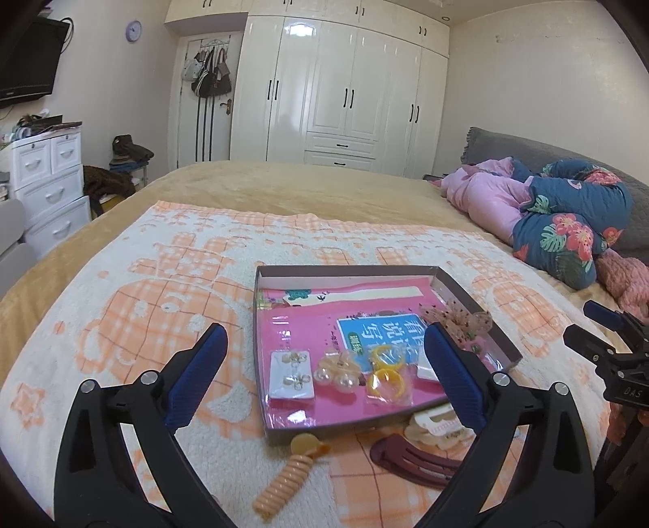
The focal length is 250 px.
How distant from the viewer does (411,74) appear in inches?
84.82

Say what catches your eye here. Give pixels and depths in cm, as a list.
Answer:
- tray (344, 271): 36.7 cm
- bead clip (338, 371): 21.2 cm
- earring card (293, 374): 21.5 cm

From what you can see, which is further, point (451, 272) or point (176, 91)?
point (176, 91)

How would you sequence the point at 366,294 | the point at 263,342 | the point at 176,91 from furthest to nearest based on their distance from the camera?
the point at 176,91, the point at 366,294, the point at 263,342

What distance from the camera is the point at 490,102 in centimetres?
165.1

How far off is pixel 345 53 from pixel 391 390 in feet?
9.537

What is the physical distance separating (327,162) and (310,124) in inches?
18.12

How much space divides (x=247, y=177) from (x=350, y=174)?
653mm

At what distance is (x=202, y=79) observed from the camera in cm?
216.0

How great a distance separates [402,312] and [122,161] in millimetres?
2332

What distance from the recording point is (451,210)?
1.045 metres

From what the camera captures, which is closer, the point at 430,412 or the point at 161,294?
the point at 430,412

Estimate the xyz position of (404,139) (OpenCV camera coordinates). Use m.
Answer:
(0.920, -1.368, 2.529)

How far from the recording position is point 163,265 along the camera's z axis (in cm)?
34.7

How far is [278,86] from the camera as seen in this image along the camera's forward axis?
2091mm

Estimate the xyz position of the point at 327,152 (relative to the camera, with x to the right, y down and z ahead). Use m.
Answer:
(0.040, -1.132, 2.517)

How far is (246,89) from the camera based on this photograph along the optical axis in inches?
80.48

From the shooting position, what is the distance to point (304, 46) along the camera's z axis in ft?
6.217
